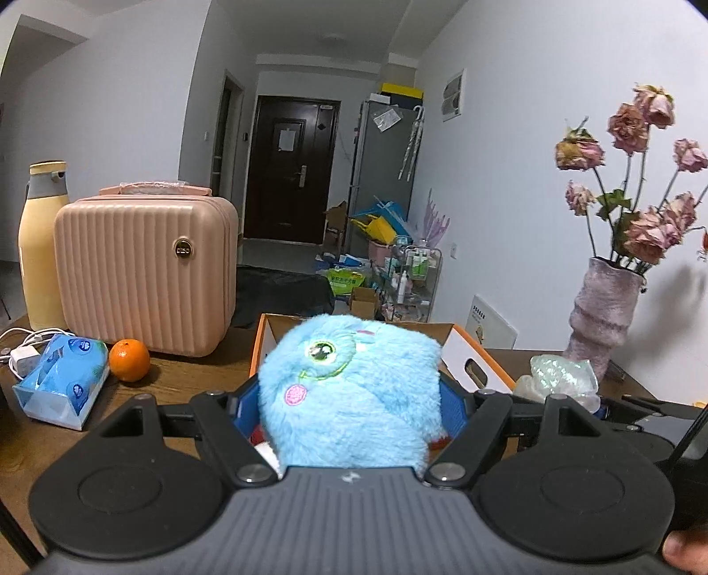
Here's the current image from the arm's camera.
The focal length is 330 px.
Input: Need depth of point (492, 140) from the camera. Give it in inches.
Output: It's roughly 57 inches from the lens.
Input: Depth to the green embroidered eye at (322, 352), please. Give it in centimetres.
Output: The depth is 13 centimetres.
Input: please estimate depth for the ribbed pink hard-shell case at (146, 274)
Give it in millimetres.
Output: Its depth is about 401 millimetres.
